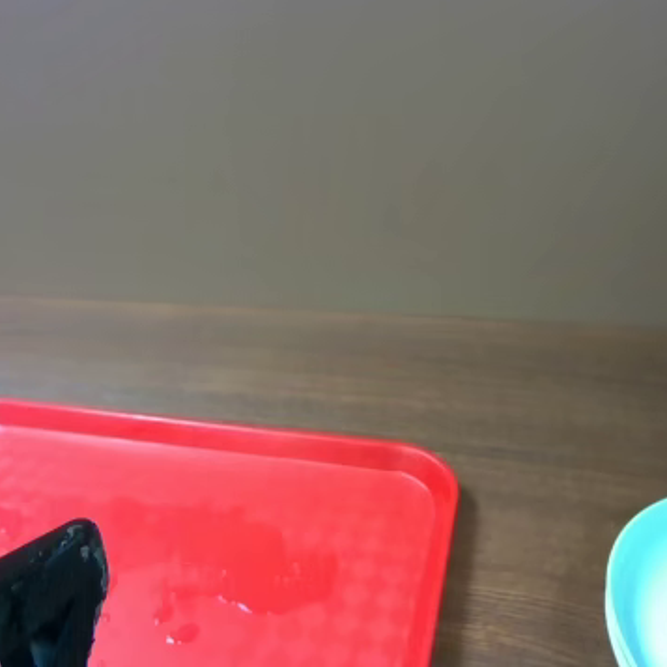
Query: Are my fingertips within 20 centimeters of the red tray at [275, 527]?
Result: no
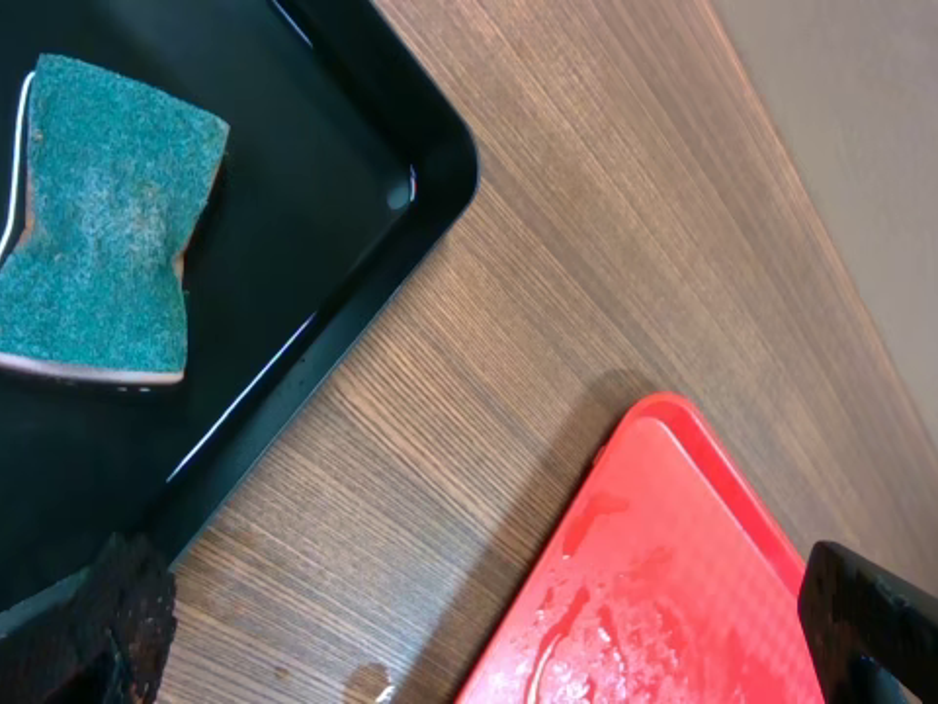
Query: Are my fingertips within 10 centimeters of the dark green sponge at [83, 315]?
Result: no
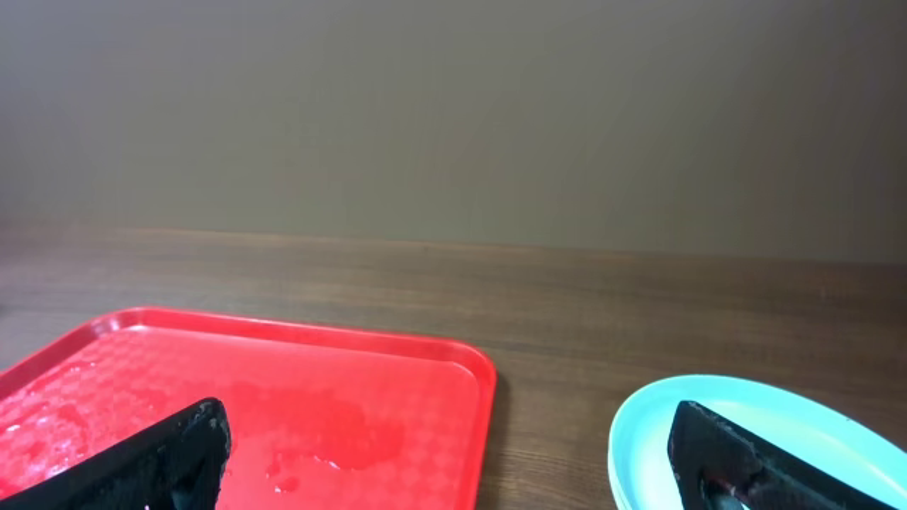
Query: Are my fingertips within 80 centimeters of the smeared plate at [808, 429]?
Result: yes
